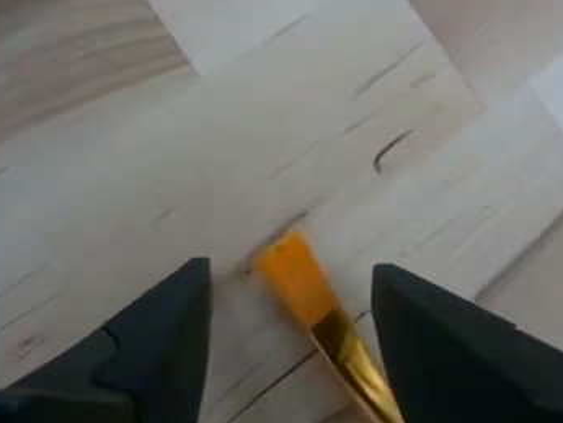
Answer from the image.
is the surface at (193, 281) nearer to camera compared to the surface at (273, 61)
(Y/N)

Y

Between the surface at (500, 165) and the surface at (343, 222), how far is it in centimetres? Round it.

4cm

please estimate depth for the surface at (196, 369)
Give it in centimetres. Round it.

9cm

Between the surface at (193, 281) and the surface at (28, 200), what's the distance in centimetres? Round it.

4cm

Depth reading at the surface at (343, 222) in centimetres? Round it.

12cm

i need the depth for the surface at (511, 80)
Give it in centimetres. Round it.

13cm

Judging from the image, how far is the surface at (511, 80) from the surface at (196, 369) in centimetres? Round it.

10cm

